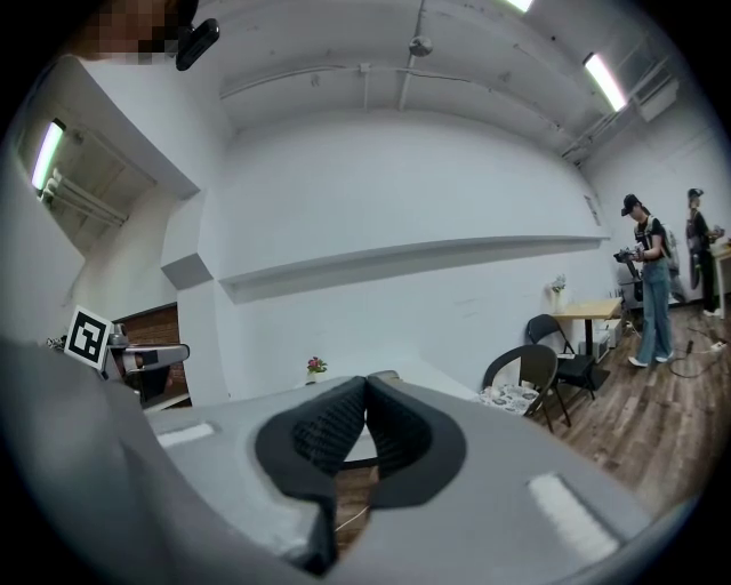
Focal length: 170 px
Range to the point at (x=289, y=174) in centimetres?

108.2 centimetres

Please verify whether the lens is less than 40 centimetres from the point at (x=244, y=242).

No

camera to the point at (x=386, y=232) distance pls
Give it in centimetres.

103.7 centimetres

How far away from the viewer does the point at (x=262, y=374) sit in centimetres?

101.7 centimetres

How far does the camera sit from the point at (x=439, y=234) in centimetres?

105.6 centimetres

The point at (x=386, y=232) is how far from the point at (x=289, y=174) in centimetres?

86.6 centimetres

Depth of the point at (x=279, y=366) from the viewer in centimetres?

103.4 centimetres

